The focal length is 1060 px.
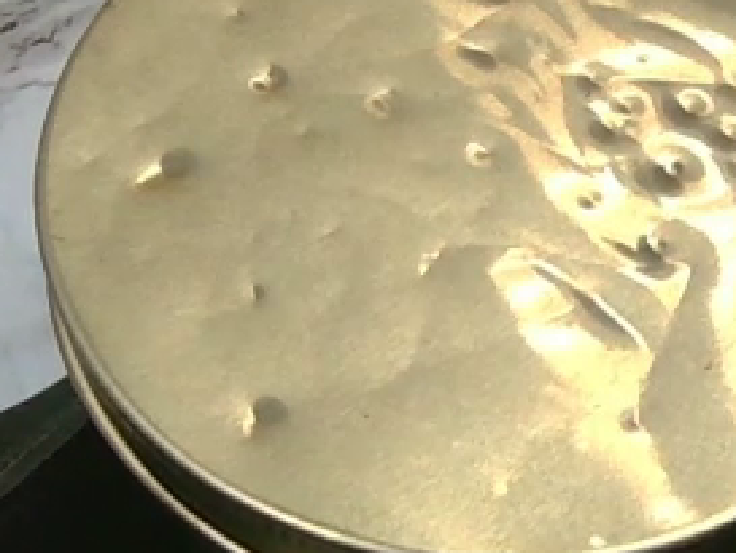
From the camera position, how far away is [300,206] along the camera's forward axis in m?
0.092

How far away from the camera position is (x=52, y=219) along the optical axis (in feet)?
0.306

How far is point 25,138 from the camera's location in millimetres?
182

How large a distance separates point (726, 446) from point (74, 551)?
62 millimetres

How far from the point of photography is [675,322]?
0.084 meters

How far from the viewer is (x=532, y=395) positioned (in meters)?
0.082

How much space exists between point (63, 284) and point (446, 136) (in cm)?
3.4

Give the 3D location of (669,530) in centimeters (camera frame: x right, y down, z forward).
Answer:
(2.2, 1.9, 7.6)

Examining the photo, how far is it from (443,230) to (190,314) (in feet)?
0.070

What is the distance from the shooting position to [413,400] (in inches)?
3.25

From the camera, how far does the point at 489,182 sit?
0.092m

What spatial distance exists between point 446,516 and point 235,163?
0.119ft

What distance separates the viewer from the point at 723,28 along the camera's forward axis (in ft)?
0.324

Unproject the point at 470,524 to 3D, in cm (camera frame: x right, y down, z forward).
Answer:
(0.8, 1.8, 7.7)

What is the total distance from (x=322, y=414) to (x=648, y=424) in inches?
0.98

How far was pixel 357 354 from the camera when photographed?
0.085 meters

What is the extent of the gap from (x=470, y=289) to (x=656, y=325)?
0.61 inches

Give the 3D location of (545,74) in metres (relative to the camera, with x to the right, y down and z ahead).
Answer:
(0.017, -0.019, 0.098)
